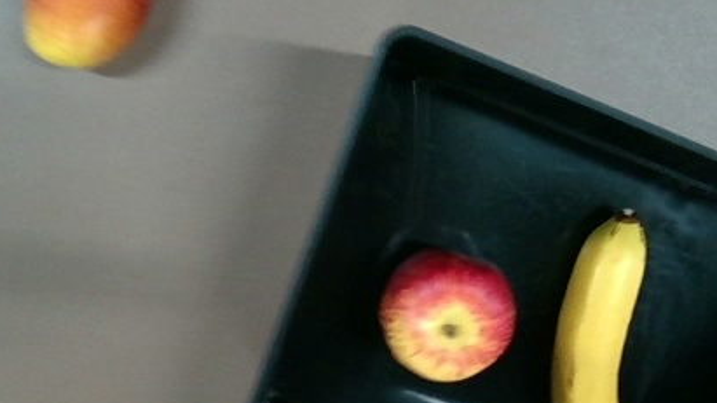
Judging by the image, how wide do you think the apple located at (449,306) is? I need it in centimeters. 7.4
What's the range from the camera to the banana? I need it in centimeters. 39.0
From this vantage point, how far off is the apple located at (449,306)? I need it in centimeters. 35.9
